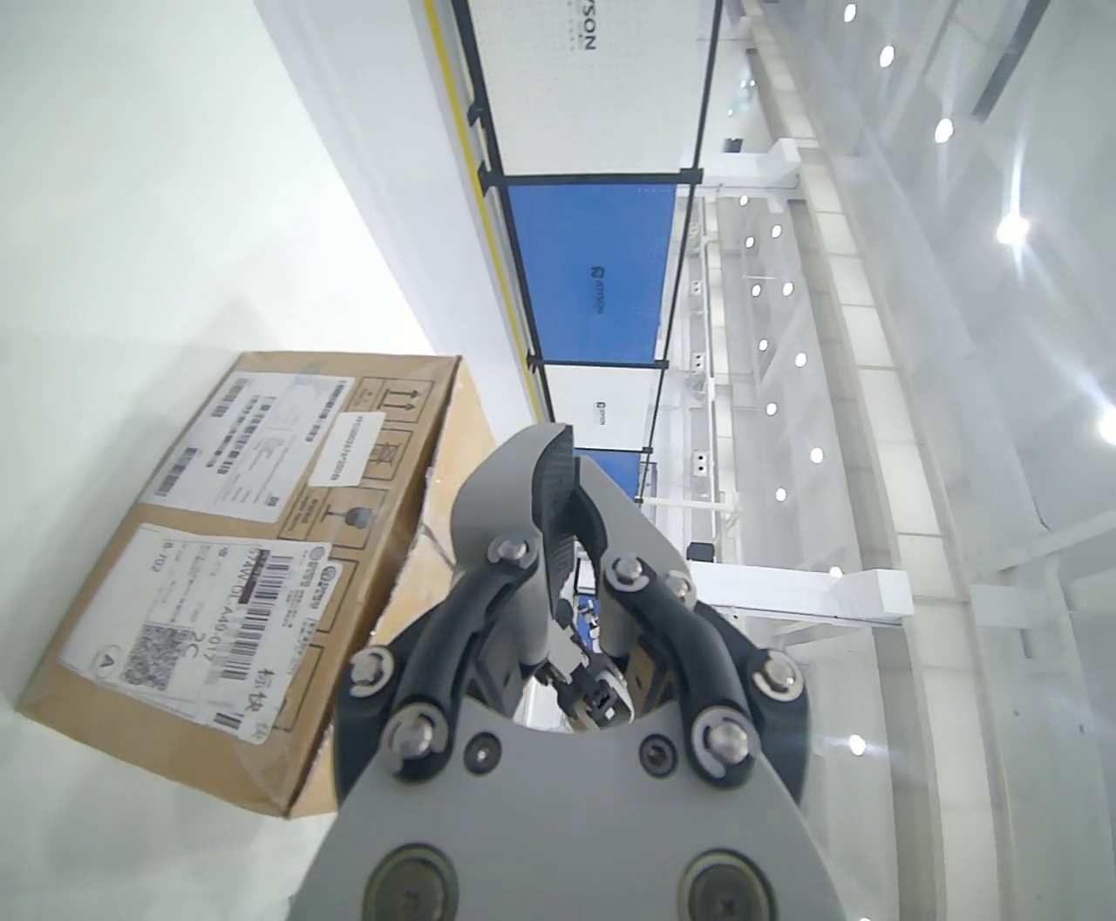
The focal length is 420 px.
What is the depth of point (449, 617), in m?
0.077
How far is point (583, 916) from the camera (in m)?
0.044
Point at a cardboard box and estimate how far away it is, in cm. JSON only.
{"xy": [195, 660], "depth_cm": 17.9}
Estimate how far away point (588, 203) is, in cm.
222.8
